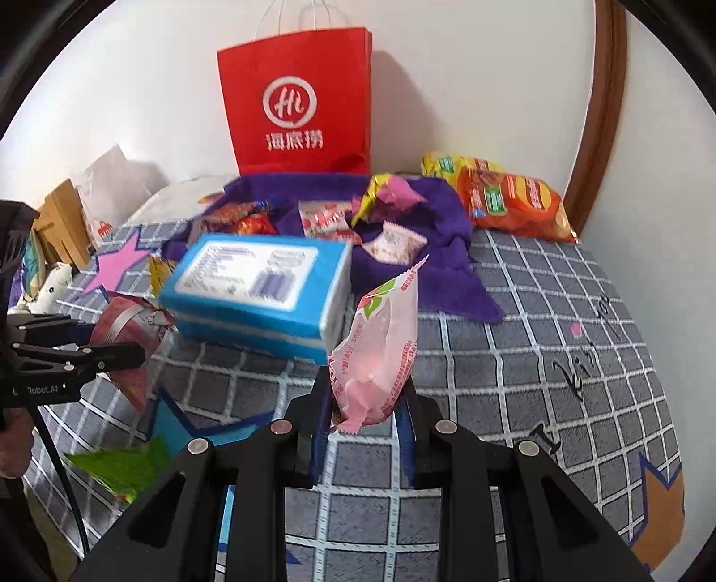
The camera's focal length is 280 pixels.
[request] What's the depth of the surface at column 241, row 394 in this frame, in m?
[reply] 0.190 m
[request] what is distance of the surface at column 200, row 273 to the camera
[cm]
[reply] 19.9 cm
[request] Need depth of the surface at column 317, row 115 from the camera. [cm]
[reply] 32.8 cm
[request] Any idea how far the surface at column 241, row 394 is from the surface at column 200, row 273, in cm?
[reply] 10.4 cm
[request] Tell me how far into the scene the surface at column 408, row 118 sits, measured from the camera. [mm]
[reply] 421 mm
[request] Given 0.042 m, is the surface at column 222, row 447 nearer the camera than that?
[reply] no
